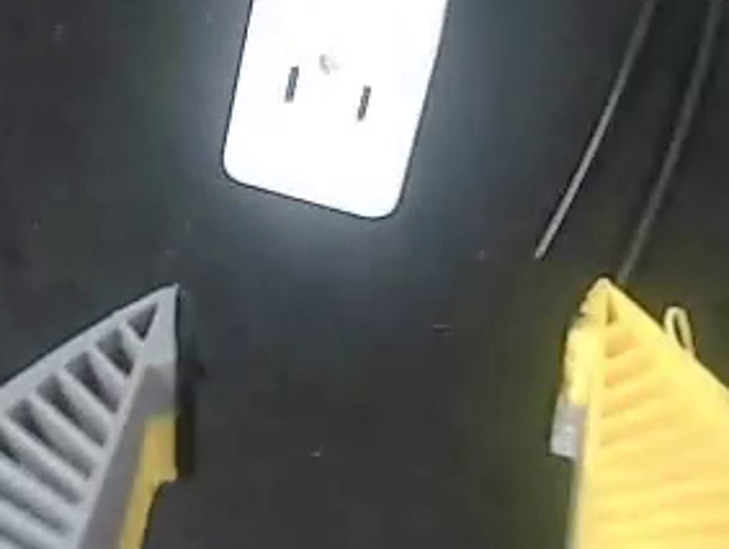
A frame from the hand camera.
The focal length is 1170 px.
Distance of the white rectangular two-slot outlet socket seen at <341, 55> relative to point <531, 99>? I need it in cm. Roughly 3.8 centimetres
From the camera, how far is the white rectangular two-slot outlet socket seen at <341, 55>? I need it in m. Roughly 0.186 metres
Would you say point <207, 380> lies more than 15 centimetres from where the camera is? Yes
